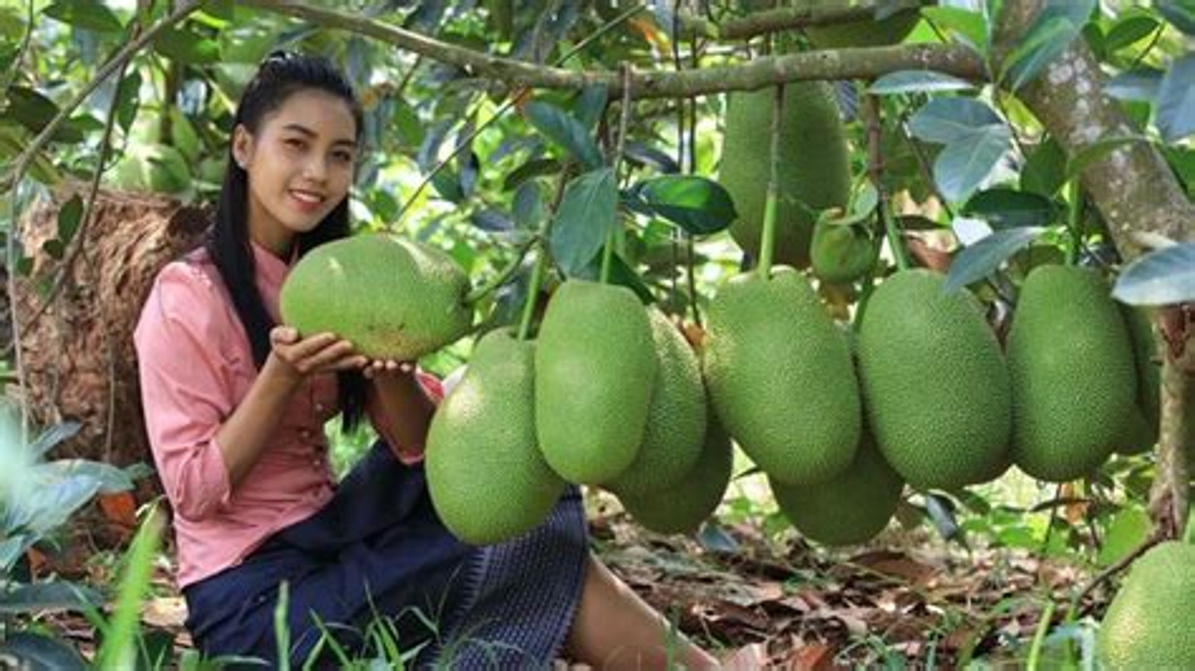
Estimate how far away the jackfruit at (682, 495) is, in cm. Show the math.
Endpoints: (633, 518), (731, 440)
Physical size: about 13.2 cm
Apparent size = sqrt((731 - 633)^2 + (518 - 440)^2) = 125 px
Focal length: about 1820 px
Distance from the camera = focal length * physical size / apparent size = 1820 * 13.2 / 125 = 192.2 cm
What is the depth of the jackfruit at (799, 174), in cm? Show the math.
Endpoints: (794, 82), (794, 267)
Physical size: about 21.6 cm
Apparent size = 267 - 82 = 185 px
Distance from the camera = focal length * physical size / apparent size = 1820 * 21.6 / 185 = 212.5 cm
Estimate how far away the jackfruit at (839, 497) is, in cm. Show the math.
Endpoints: (790, 523), (895, 472)
Physical size: about 12.4 cm
Apparent size = sqrt((895 - 790)^2 + (523 - 472)^2) = 117 px
Distance from the camera = focal length * physical size / apparent size = 1820 * 12.4 / 117 = 192.9 cm
